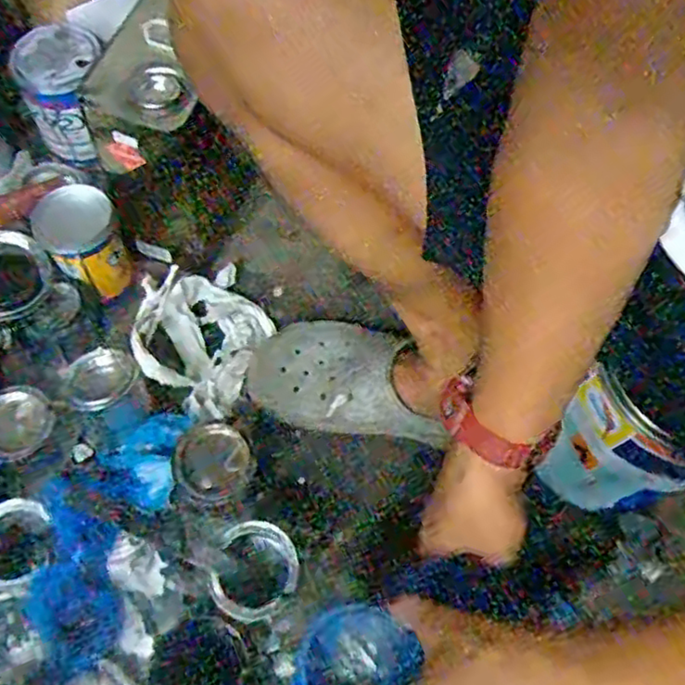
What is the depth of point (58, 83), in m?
0.769
